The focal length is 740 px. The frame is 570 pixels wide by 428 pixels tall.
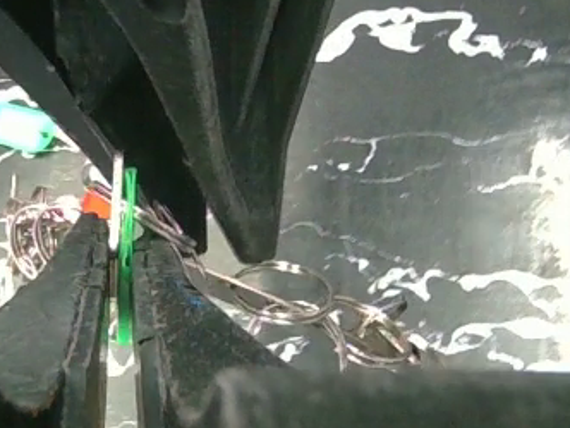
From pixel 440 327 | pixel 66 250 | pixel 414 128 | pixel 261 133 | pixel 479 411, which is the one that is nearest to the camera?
pixel 479 411

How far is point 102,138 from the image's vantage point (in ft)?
0.52

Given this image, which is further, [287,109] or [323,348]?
[323,348]

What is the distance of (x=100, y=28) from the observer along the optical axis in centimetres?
15.6

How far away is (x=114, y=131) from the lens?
0.16 m

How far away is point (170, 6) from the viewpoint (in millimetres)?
120

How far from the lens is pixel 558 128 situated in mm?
334

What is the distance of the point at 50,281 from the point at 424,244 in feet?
0.79

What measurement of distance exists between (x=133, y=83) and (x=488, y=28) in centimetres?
23.0

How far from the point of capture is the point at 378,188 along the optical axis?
0.34 m

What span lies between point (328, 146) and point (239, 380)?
31.2 cm

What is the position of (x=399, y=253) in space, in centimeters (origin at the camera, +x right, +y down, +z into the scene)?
(4.5, 1.5, 32.5)

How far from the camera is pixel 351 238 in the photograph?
32.9 centimetres

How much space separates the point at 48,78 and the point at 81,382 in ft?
0.30

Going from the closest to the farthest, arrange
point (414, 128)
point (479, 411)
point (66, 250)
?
1. point (479, 411)
2. point (66, 250)
3. point (414, 128)

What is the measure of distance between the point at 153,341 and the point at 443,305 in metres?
0.24

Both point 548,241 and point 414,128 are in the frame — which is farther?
point 414,128

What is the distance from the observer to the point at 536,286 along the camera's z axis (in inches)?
12.40

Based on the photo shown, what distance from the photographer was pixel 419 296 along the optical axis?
1.044ft

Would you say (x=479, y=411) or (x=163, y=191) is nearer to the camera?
(x=479, y=411)

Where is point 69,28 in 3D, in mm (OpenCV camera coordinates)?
(-45, -39, 148)

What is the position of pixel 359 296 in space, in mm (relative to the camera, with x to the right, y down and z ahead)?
(29, 33, 321)

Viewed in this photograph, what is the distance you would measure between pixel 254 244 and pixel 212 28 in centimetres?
5.3
